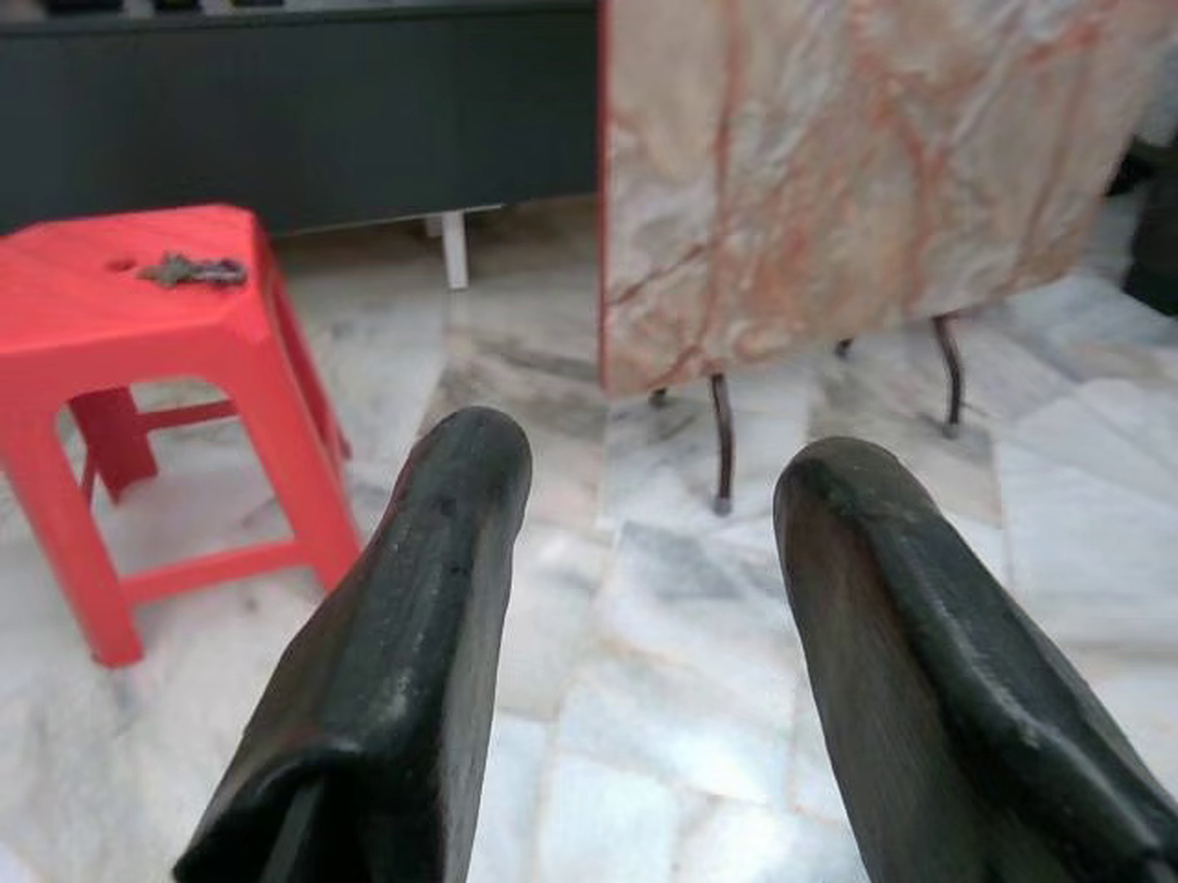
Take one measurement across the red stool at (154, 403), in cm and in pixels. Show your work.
Real size ≈ 43.3 cm
Edge pixels: (86, 219), (220, 579)
Size in pixels = √((220 - 86)² + (579 - 219)²) = 384 px
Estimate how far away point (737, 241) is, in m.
0.869
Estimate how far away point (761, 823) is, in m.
0.788
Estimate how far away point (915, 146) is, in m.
0.902
